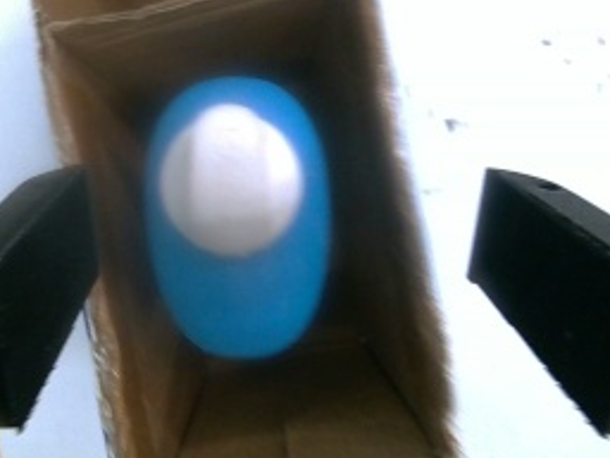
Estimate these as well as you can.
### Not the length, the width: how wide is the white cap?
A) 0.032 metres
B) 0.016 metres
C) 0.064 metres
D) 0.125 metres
A

